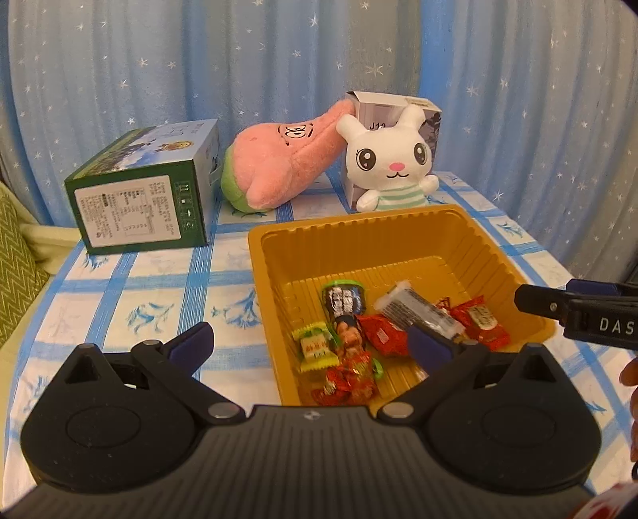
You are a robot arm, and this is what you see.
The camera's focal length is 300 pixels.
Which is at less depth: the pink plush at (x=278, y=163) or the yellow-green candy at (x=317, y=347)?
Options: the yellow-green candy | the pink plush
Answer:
the yellow-green candy
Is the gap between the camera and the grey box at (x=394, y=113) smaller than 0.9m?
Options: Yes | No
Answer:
Yes
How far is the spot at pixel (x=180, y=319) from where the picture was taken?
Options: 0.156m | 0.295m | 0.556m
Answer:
0.295m
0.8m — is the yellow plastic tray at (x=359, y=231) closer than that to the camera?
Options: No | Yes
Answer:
Yes
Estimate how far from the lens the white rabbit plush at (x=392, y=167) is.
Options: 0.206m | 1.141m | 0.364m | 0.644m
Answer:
0.364m
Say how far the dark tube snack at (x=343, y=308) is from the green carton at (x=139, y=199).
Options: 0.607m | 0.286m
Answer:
0.286m
